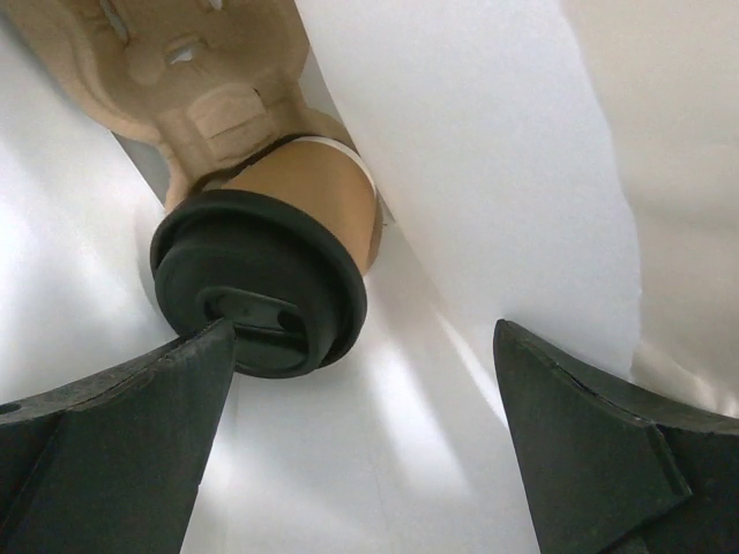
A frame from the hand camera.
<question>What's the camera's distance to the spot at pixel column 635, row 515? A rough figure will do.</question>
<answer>0.07 m</answer>
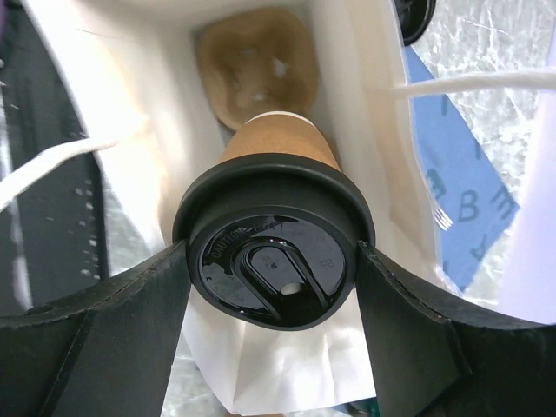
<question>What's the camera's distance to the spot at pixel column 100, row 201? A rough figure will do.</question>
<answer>0.34 m</answer>
